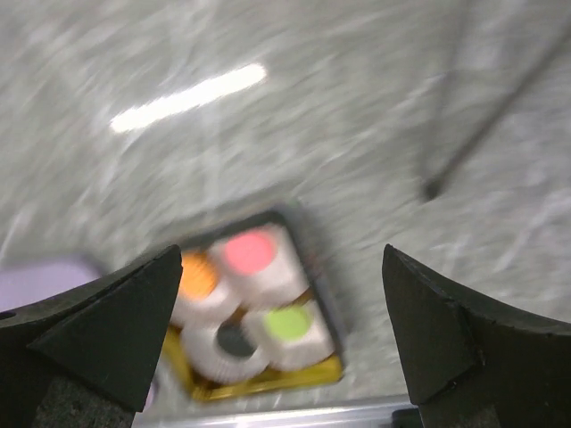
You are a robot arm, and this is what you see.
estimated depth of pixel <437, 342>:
0.092 metres
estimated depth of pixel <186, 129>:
0.311 metres
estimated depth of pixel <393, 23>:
0.258 metres
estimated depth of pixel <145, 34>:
0.286 metres
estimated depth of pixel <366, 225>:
0.320 metres
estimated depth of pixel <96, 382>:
0.088 metres
